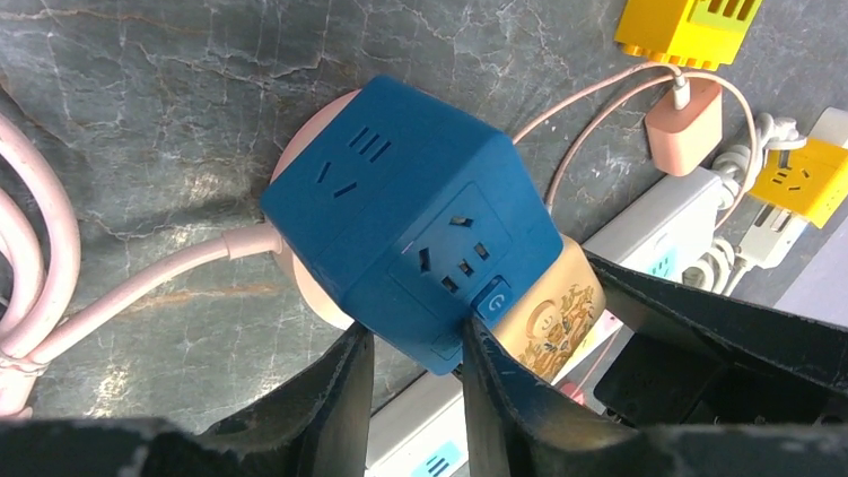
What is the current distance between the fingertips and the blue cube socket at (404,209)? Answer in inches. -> 1.7 inches
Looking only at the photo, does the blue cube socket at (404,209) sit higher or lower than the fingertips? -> higher
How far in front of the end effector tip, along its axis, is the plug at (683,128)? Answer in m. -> 0.158 meters
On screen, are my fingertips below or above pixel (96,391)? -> above
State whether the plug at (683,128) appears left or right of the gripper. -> right
